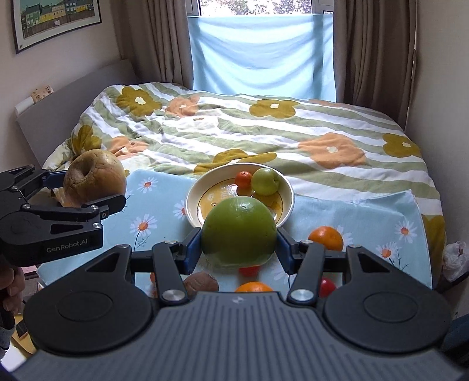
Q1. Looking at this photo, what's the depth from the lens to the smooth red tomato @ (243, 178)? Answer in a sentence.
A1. In this image, the depth of the smooth red tomato @ (243, 178) is roughly 17.2 inches.

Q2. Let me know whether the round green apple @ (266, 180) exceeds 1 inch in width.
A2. yep

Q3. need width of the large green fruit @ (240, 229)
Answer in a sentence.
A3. From the image, the width of the large green fruit @ (240, 229) is estimated at 1.7 inches.

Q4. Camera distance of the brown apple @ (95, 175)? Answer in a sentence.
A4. The brown apple @ (95, 175) sits 6.9 inches from the camera.

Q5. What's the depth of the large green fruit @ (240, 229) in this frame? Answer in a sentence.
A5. The range from the camera to the large green fruit @ (240, 229) is 4.5 inches.

